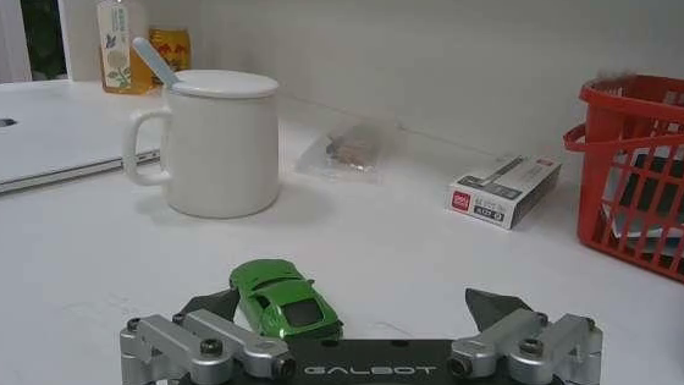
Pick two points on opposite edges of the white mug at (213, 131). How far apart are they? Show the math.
True size ~ 10.4 cm
Edges: (130, 124), (277, 138)
Size in the image = sqrt((277 - 130)**2 + (138 - 124)**2) = 148 px
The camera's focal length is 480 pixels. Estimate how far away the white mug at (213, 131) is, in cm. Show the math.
Distance from the camera = focal length * true size / size in the image = 480 * 10.4 / 148 = 33.7 cm
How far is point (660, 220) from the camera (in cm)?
31.9
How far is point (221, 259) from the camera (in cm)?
30.6
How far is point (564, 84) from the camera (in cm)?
49.2
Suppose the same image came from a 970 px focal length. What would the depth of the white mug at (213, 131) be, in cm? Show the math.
Distance from the camera = focal length * true size / size in the image = 970 * 10.4 / 148 = 68.2 cm
